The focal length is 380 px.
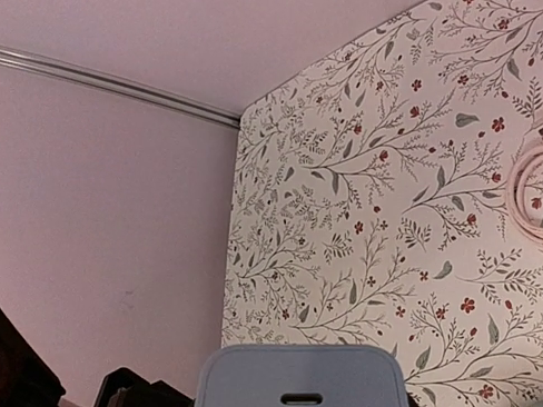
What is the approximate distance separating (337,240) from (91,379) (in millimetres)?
570

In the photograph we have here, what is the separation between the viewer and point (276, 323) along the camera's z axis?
2.096ft

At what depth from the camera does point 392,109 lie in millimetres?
502

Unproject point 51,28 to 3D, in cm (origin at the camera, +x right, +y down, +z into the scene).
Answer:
(-42.4, -33.2, 59.2)

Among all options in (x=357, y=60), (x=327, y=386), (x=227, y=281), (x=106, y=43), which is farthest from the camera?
(x=227, y=281)

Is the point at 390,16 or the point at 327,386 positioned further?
the point at 390,16

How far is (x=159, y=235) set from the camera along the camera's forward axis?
80.5cm

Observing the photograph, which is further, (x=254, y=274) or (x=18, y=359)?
(x=254, y=274)

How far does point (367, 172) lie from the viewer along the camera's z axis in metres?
0.522

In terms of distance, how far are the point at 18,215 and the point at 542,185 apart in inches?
33.03

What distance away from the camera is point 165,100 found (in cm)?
84.0

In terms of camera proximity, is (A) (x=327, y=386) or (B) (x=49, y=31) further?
(B) (x=49, y=31)

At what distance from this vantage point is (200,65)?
2.381ft

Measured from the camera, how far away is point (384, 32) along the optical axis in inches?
21.22

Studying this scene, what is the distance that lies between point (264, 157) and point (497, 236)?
0.517 metres

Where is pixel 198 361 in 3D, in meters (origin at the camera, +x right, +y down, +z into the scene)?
(-0.168, 0.356, 0.798)

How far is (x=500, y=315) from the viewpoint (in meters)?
0.323

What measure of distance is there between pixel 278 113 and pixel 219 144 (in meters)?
0.218

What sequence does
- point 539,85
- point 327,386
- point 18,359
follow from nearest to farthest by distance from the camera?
point 327,386 → point 18,359 → point 539,85

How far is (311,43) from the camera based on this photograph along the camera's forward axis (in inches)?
24.76

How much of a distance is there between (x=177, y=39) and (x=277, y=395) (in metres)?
0.690

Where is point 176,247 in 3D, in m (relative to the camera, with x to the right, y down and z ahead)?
(-0.210, 0.096, 0.820)

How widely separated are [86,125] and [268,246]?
1.540 feet
